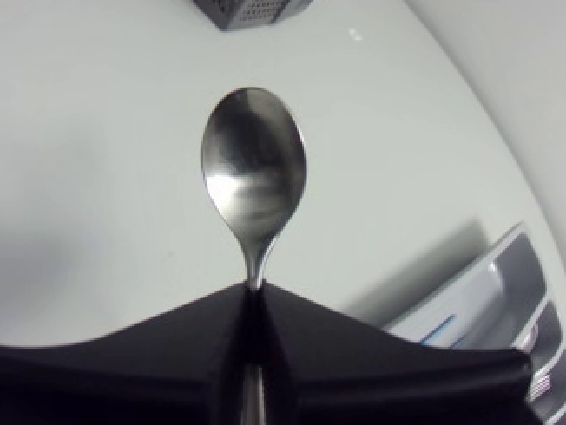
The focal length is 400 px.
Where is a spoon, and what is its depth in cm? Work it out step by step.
Position in the image: (252, 148)
Edges: (207, 189), (302, 189)
Apparent size = 302 - 207 = 95 px
Actual size ~ 2.6 cm
Depth = focal length * actual size / apparent size = 400 * 2.6 / 95 = 10.9 cm
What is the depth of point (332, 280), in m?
0.28
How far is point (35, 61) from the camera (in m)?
0.23
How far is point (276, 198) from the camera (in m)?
0.10
